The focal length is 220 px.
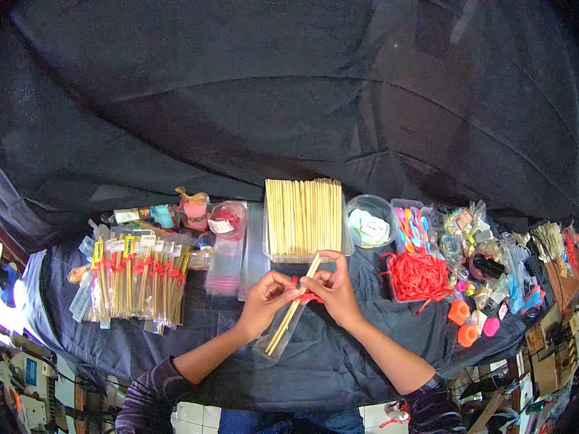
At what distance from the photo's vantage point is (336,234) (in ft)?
1.702

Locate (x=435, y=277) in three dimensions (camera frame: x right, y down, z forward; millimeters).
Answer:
(341, 140, 425)

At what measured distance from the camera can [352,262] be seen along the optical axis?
50.6 cm

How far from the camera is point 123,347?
310 mm

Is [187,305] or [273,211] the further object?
[273,211]

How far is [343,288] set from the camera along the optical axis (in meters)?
0.343

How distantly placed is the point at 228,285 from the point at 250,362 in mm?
174

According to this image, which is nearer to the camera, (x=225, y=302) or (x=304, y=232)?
(x=225, y=302)

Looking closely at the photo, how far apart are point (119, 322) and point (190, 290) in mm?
197

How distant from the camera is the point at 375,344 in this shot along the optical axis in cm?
30.6

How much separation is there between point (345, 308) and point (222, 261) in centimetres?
28.9

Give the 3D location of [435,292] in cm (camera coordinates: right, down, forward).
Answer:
(32.0, 16.4, 39.3)

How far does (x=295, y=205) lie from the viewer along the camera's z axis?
0.532 m

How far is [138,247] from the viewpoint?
43.3 centimetres

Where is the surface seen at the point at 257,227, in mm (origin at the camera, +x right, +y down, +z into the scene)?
(-79, 27, 552)

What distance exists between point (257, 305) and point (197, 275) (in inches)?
7.45

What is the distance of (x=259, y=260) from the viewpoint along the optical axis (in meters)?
0.511

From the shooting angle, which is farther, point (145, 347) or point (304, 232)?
point (304, 232)

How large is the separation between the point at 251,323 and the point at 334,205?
0.336m

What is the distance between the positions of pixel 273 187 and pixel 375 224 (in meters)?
0.274

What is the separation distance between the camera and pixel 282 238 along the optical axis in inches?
19.97
